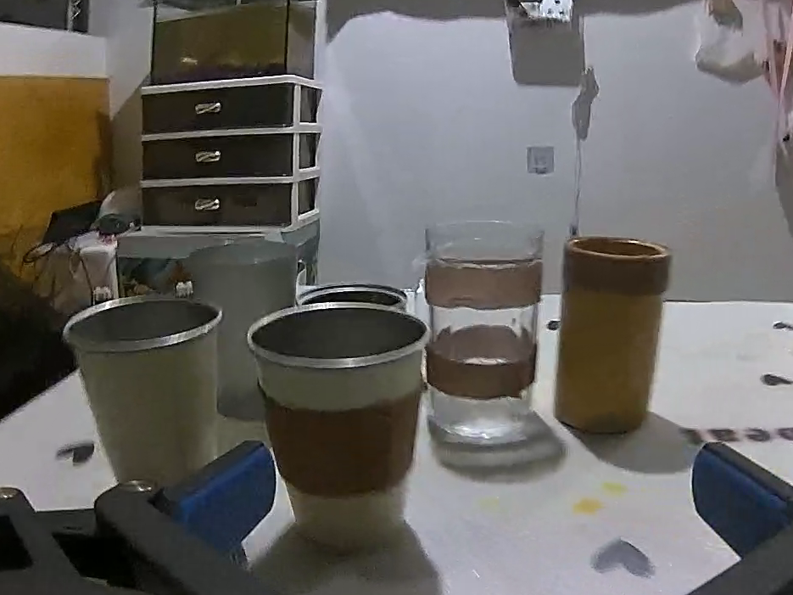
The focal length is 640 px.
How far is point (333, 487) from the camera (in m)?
0.26
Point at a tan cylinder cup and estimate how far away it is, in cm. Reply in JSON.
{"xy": [614, 279], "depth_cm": 38.3}
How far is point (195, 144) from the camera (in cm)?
106.6
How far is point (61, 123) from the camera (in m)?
1.10
